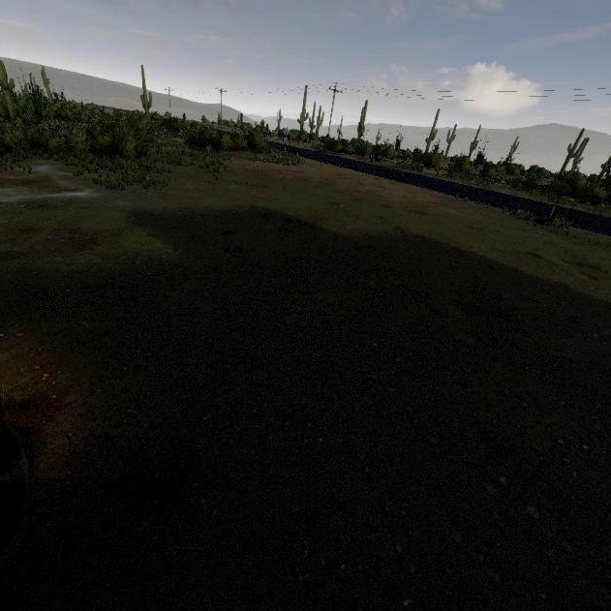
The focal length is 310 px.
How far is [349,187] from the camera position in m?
19.9

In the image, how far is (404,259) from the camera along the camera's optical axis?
30.9ft

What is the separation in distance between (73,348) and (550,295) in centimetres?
1054

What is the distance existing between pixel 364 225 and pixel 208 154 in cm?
1877

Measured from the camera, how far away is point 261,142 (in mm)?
29639

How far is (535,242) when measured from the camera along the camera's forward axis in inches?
511

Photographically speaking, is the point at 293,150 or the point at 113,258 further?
the point at 293,150

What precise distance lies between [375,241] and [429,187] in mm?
15745

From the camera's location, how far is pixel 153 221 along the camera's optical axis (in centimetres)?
985

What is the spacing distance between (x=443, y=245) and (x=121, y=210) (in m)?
11.2

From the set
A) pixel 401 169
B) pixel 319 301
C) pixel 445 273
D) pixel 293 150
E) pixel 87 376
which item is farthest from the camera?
pixel 293 150

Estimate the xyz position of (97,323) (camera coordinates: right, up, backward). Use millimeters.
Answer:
(-3315, -292, -4919)

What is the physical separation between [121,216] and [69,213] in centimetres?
148

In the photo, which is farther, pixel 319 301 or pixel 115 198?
pixel 115 198

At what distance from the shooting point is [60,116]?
39606mm

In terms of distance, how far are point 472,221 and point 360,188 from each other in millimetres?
7523

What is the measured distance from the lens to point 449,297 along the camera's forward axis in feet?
24.4

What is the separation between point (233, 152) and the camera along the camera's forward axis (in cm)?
2921

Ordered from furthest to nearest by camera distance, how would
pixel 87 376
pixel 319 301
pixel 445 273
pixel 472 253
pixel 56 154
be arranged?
1. pixel 56 154
2. pixel 472 253
3. pixel 445 273
4. pixel 319 301
5. pixel 87 376

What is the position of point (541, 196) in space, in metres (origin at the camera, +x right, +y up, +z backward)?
(20.08, 9.31, -26.39)

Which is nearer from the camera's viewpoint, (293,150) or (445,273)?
(445,273)

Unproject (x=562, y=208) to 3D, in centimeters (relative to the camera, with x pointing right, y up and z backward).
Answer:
(1813, 685, -2194)

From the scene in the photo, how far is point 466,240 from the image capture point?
39.3ft
